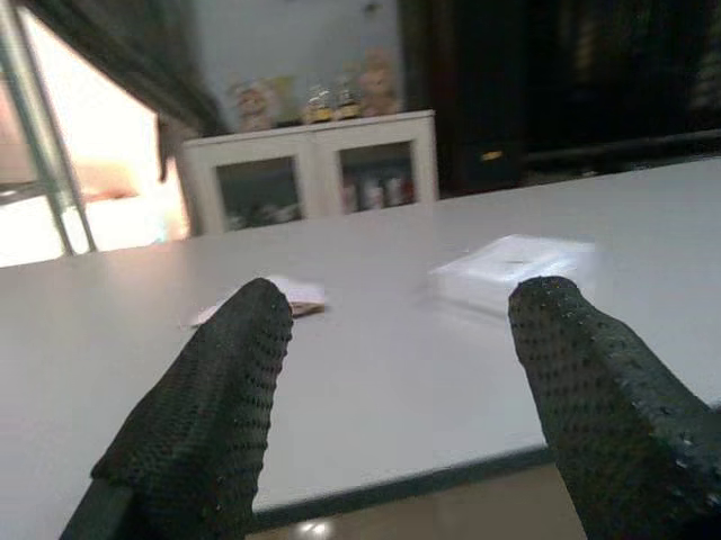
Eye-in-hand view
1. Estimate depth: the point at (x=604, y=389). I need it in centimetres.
The point at (x=604, y=389) lies at roughly 6.6 cm from the camera.
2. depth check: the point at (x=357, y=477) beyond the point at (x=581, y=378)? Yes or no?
Yes.
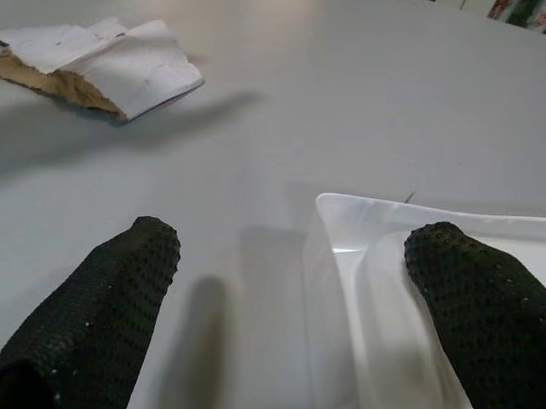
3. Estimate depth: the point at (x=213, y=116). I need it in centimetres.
The point at (x=213, y=116) lies at roughly 20.2 cm from the camera.
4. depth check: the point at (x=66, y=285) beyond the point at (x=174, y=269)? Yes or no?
No.
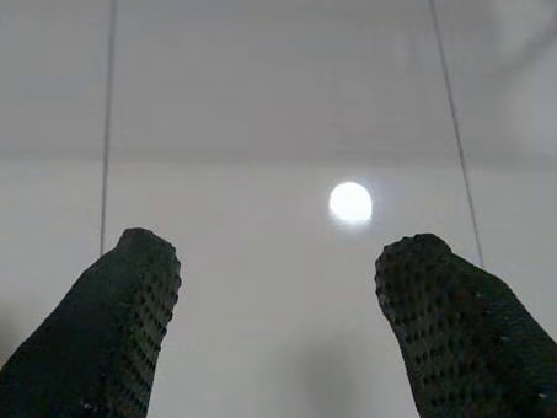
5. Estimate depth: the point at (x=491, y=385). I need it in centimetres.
The point at (x=491, y=385) lies at roughly 6.7 cm from the camera.
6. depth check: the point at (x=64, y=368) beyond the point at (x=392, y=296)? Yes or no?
No.
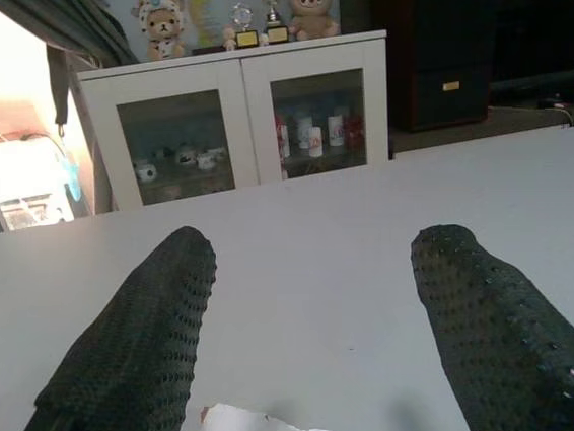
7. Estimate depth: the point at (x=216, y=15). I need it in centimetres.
The point at (x=216, y=15) lies at roughly 107.3 cm from the camera.
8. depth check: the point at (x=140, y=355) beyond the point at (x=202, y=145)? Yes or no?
No.
